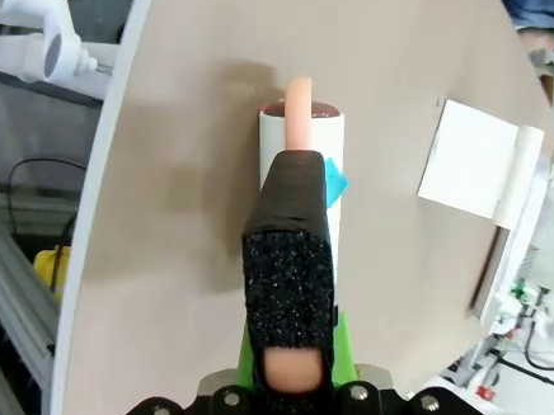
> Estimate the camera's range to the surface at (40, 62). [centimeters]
Its depth is about 48.5 centimeters.
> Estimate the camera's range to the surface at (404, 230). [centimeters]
Its depth is about 45.8 centimeters.
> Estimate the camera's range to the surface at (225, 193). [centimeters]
Its depth is about 25.5 centimeters.
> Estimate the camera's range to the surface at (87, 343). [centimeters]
Its depth is about 21.5 centimeters.
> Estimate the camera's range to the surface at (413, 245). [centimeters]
Its depth is about 49.0 centimeters.
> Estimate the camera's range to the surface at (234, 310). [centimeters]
Its depth is about 29.5 centimeters.
